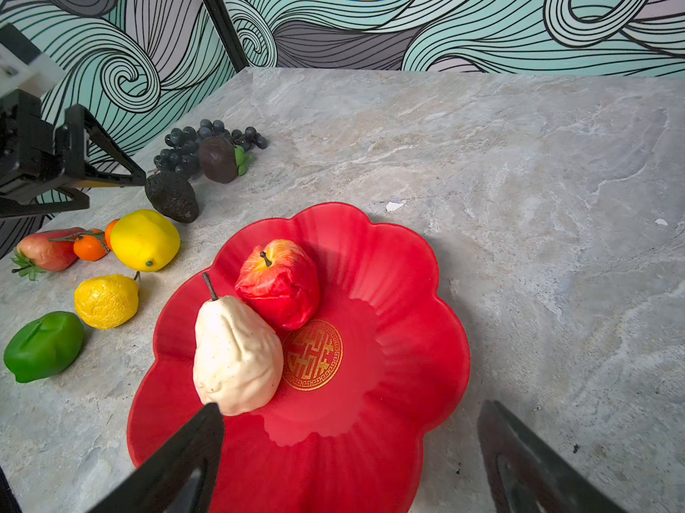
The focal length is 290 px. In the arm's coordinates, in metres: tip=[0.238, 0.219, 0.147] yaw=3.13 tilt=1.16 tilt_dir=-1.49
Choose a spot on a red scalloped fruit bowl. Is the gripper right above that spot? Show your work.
Red scalloped fruit bowl: pixel (394, 289)
Where the gripper would land: (383, 458)
Offset right in the image: about 0.020 m
Offset up in the image: about 0.117 m
Image right, in the arm's axes = (cos(yaw), sin(yaw)) = (cos(3.13), sin(3.13)) = (-1.000, 0.012)
Image up, in the arm's axes = (-sin(yaw), cos(yaw)) = (-0.012, -1.000)
Move = offset right * image right + offset up * image up = 0.020 * (-1.000, 0.012) + 0.117 * (-0.012, -1.000) = (-0.021, -0.117) m
Target = tip + move = (0.238, 0.219) + (-0.021, -0.117) = (0.217, 0.102) m
Length of the move = sqrt((-0.021)^2 + (-0.117)^2) = 0.119 m
Lined up (within 0.02 m)? 0.119 >= 0.02, so no
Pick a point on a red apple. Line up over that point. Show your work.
Red apple: pixel (279, 285)
Where the gripper would land: (383, 458)
Offset right in the image: about -0.070 m
Offset up in the image: about 0.105 m
Image right, in the arm's axes = (cos(yaw), sin(yaw)) = (cos(3.13), sin(3.13)) = (-1.000, 0.012)
Image up, in the arm's axes = (-sin(yaw), cos(yaw)) = (-0.012, -1.000)
Move = offset right * image right + offset up * image up = -0.070 * (-1.000, 0.012) + 0.105 * (-0.012, -1.000) = (0.069, -0.106) m
Target = tip + move = (0.238, 0.219) + (0.069, -0.106) = (0.307, 0.113) m
Length of the move = sqrt(0.069^2 + (-0.106)^2) = 0.126 m
Lined up to begin with (within 0.02 m)? 0.126 >= 0.02, so no
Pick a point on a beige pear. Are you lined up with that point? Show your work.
Beige pear: pixel (234, 355)
Where the gripper would land: (383, 458)
Offset right in the image: about -0.095 m
Offset up in the image: about 0.054 m
Image right, in the arm's axes = (cos(yaw), sin(yaw)) = (cos(3.13), sin(3.13)) = (-1.000, 0.012)
Image up, in the arm's axes = (-sin(yaw), cos(yaw)) = (-0.012, -1.000)
Move = offset right * image right + offset up * image up = -0.095 * (-1.000, 0.012) + 0.054 * (-0.012, -1.000) = (0.094, -0.055) m
Target = tip + move = (0.238, 0.219) + (0.094, -0.055) = (0.332, 0.164) m
Length of the move = sqrt(0.094^2 + (-0.055)^2) = 0.109 m
Lined up (within 0.02 m)? 0.109 >= 0.02, so no
